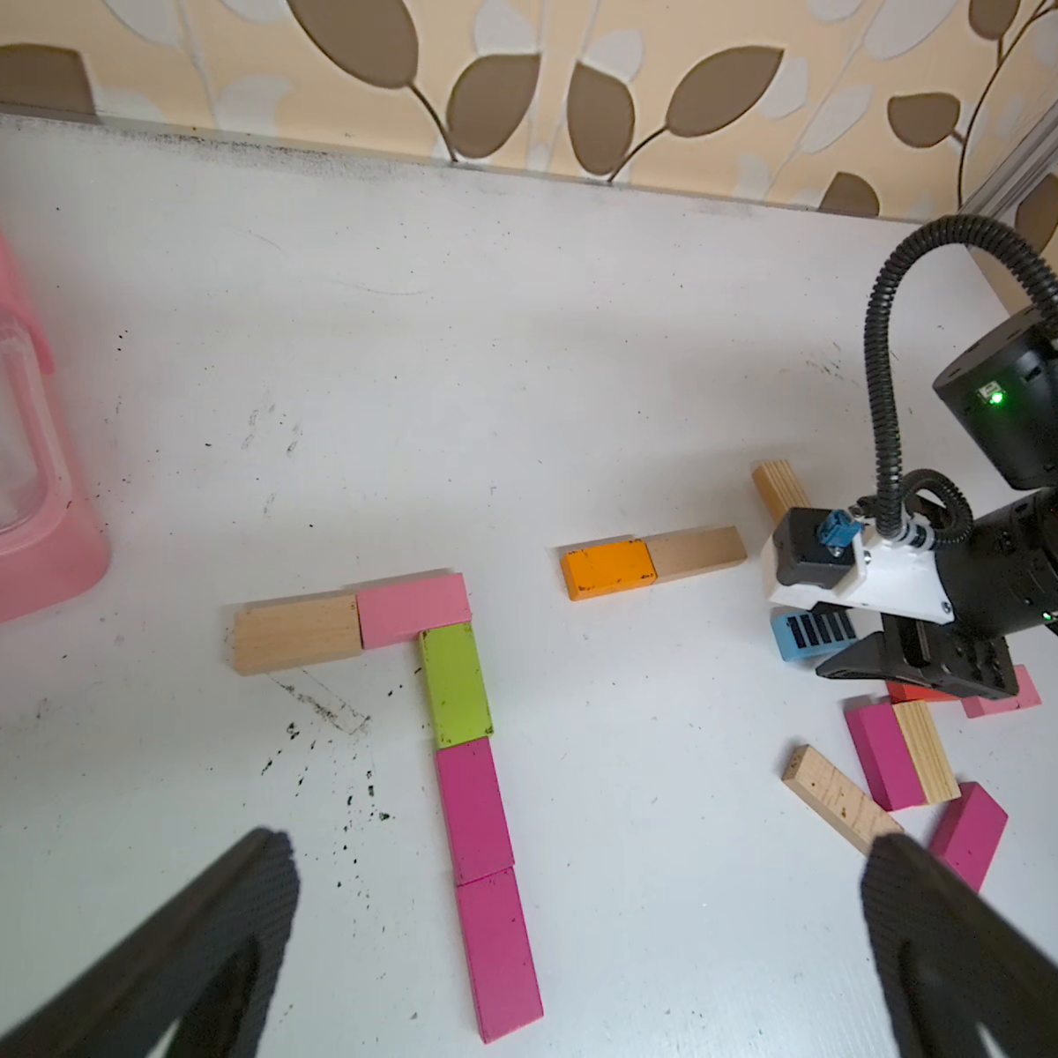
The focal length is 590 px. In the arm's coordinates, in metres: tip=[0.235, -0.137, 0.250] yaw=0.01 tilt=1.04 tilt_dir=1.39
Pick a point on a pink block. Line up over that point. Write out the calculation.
Pink block: at (415, 606)
Going straight down, the gripper lands at: (434, 892)
Offset right in the image ≈ -0.029 m
Offset up in the image ≈ 0.129 m
Image right, in the arm's axes = (cos(yaw), sin(yaw)) = (cos(0.01), sin(0.01)) = (1.000, 0.010)
Image up, in the arm's axes = (-sin(yaw), cos(yaw)) = (-0.010, 1.000)
Move = offset right × image right + offset up × image up = -0.029 × (1.000, 0.010) + 0.129 × (-0.010, 1.000) = (-0.030, 0.129) m
Goal = tip + move = (0.235, -0.137) + (-0.030, 0.129) = (0.205, -0.008) m
Length of the move = √((-0.030)² + 0.129²) = 0.132 m
Lined up before moving (within 0.02 m)? 0.132 ≥ 0.02, so no
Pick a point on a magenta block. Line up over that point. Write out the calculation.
Magenta block: at (473, 812)
Going straight down, the gripper lands at: (434, 892)
Offset right in the image ≈ 0.013 m
Offset up in the image ≈ 0.033 m
Image right, in the arm's axes = (cos(yaw), sin(yaw)) = (cos(0.01), sin(0.01)) = (1.000, 0.010)
Image up, in the arm's axes = (-sin(yaw), cos(yaw)) = (-0.010, 1.000)
Move = offset right × image right + offset up × image up = 0.013 × (1.000, 0.010) + 0.033 × (-0.010, 1.000) = (0.013, 0.033) m
Goal = tip + move = (0.235, -0.137) + (0.013, 0.033) = (0.248, -0.104) m
Length of the move = √(0.013² + 0.033²) = 0.035 m
Lined up before moving (within 0.02 m)? 0.035 ≥ 0.02, so no
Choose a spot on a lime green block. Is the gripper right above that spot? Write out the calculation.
Lime green block: at (456, 684)
Going straight down, the gripper lands at: (434, 892)
Offset right in the image ≈ -0.002 m
Offset up in the image ≈ 0.091 m
Image right, in the arm's axes = (cos(yaw), sin(yaw)) = (cos(0.01), sin(0.01)) = (1.000, 0.010)
Image up, in the arm's axes = (-sin(yaw), cos(yaw)) = (-0.010, 1.000)
Move = offset right × image right + offset up × image up = -0.002 × (1.000, 0.010) + 0.091 × (-0.010, 1.000) = (-0.003, 0.091) m
Goal = tip + move = (0.235, -0.137) + (-0.003, 0.091) = (0.232, -0.046) m
Length of the move = √((-0.003)² + 0.091²) = 0.091 m
Lined up (within 0.02 m)? 0.091 ≥ 0.02, so no
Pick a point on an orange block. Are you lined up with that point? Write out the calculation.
Orange block: at (608, 568)
Going straight down, the gripper lands at: (434, 892)
Offset right in the image ≈ 0.086 m
Offset up in the image ≈ 0.168 m
Image right, in the arm's axes = (cos(yaw), sin(yaw)) = (cos(0.01), sin(0.01)) = (1.000, 0.010)
Image up, in the arm's axes = (-sin(yaw), cos(yaw)) = (-0.010, 1.000)
Move = offset right × image right + offset up × image up = 0.086 × (1.000, 0.010) + 0.168 × (-0.010, 1.000) = (0.084, 0.169) m
Goal = tip + move = (0.235, -0.137) + (0.084, 0.169) = (0.319, 0.032) m
Length of the move = √(0.084² + 0.169²) = 0.189 m
Lined up (within 0.02 m)? 0.189 ≥ 0.02, so no
